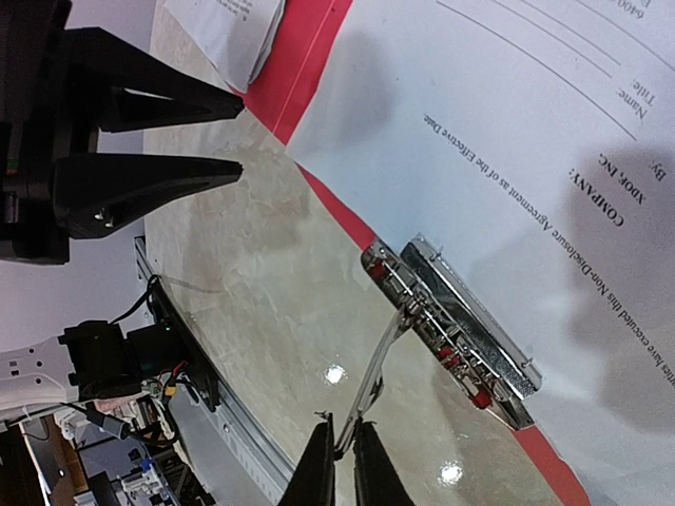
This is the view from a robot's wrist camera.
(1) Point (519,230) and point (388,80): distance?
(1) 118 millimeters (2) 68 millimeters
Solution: 2
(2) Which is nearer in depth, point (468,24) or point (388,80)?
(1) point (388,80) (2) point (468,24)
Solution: 2
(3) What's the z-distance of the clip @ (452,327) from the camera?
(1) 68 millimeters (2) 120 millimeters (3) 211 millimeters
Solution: 2
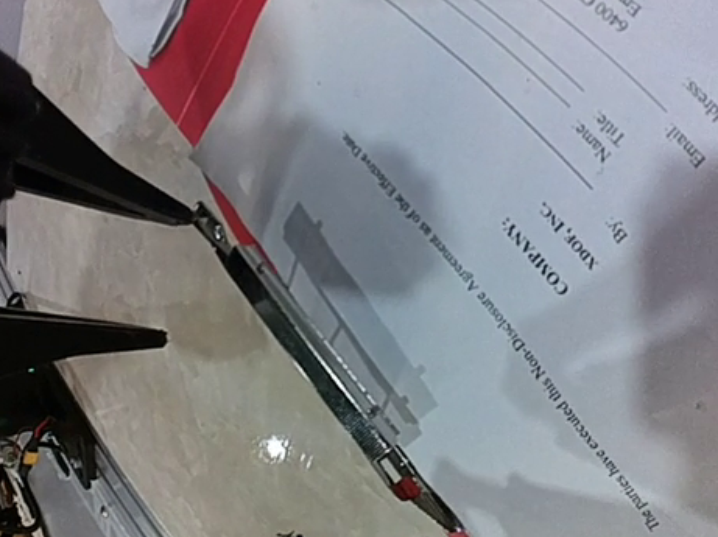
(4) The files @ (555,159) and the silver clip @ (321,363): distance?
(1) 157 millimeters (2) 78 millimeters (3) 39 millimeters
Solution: 2
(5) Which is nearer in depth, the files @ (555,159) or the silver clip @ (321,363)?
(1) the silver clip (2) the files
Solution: 2
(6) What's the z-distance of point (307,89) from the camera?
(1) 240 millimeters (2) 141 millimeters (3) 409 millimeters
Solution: 2
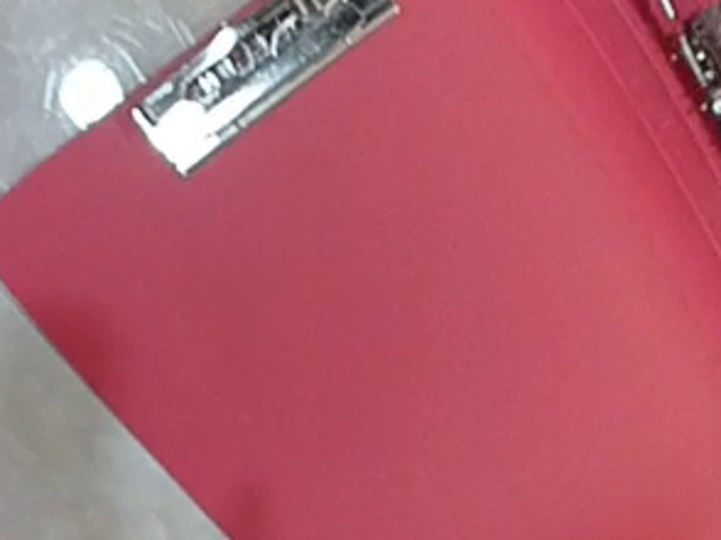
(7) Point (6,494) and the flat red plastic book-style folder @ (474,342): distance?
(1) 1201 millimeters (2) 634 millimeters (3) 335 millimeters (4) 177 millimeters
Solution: 4
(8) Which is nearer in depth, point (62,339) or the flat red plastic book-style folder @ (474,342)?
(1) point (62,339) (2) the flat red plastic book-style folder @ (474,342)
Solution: 1
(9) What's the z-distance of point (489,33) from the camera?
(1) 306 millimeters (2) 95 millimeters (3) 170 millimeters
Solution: 1
